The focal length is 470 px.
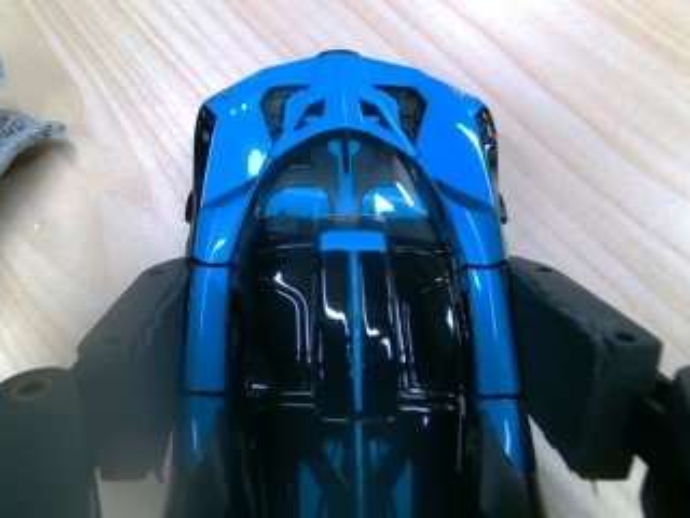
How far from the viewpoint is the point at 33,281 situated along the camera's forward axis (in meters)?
0.11

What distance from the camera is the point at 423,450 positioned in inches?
2.94

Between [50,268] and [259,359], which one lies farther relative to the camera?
[50,268]

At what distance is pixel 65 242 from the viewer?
118 millimetres

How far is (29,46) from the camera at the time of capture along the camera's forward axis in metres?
0.14

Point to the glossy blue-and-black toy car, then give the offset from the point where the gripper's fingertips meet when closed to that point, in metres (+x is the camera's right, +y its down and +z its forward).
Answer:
(346,236), offset (0.002, -0.010, -0.033)

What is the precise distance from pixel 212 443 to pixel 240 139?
54 mm

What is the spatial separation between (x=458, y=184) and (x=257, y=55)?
8.8cm

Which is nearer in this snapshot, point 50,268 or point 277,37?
point 50,268

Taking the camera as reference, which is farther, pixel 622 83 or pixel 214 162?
pixel 622 83

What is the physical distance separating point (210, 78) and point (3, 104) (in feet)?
0.21

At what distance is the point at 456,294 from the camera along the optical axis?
0.08 meters

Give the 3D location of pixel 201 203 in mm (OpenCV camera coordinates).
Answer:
(-26, -10, 83)

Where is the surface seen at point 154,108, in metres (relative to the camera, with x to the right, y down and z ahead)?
(-0.057, -0.045, 0.134)

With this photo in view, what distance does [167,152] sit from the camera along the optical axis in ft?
0.42

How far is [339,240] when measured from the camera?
80mm

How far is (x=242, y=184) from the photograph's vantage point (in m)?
0.08

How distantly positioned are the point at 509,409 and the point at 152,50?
14.1 cm
